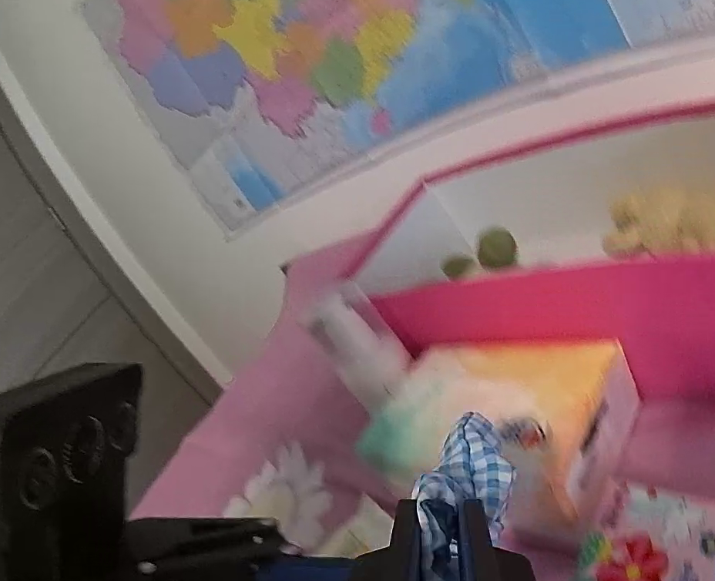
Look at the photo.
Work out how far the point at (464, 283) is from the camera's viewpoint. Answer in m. ~0.236 m.
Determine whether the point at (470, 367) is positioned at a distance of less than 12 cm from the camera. No.
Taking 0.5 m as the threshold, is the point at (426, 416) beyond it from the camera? No.
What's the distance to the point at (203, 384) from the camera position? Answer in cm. ~154.8 cm.
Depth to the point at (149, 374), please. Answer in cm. ~144.2 cm.
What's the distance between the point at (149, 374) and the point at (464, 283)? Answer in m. ~1.440 m.
